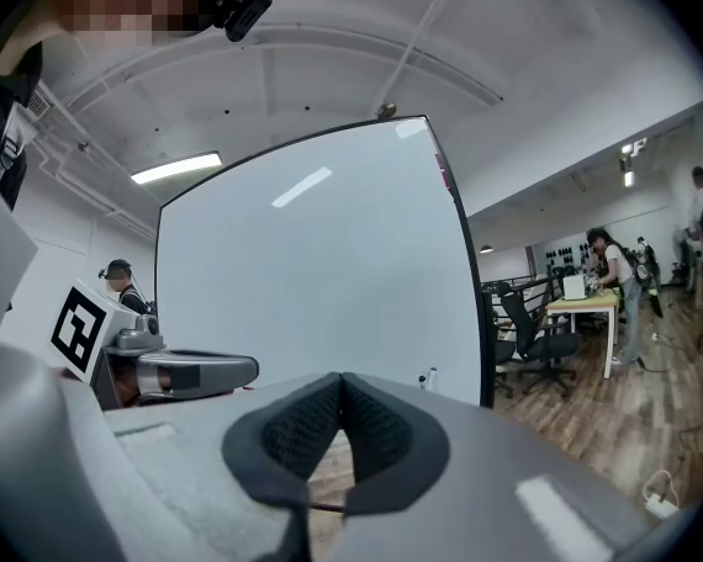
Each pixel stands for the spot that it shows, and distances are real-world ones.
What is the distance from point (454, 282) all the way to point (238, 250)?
614mm

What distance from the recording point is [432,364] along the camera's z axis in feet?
1.39

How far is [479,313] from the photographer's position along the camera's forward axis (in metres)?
0.41

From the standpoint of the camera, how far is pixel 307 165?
1.640ft

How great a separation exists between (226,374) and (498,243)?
500.5 centimetres

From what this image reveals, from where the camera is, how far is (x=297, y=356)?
18.35 inches

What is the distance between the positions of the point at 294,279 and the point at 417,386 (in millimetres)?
425

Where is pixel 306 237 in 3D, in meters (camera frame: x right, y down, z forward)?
(-0.121, -0.118, 0.484)

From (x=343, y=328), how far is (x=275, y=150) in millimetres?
609

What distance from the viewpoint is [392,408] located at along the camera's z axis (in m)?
0.07

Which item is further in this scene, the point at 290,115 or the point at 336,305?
the point at 290,115

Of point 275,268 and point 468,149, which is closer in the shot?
point 275,268

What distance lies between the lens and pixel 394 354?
1.435 ft

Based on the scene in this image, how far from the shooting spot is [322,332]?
0.46 meters

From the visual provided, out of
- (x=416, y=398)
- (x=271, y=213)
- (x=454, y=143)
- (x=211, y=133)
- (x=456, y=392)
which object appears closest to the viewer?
(x=416, y=398)

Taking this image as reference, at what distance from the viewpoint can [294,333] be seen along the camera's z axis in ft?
1.55

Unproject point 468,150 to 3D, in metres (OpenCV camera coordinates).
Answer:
(1.732, -1.903, 2.156)

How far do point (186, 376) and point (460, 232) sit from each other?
1.836ft

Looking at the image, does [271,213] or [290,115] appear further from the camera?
[290,115]

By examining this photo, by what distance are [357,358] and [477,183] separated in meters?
3.02

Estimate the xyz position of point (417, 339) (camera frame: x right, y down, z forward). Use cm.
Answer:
(16.2, 14.3, 43.3)

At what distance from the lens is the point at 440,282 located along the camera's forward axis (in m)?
0.43

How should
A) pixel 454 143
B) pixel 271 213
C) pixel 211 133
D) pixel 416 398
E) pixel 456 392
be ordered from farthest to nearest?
pixel 454 143 → pixel 211 133 → pixel 271 213 → pixel 456 392 → pixel 416 398
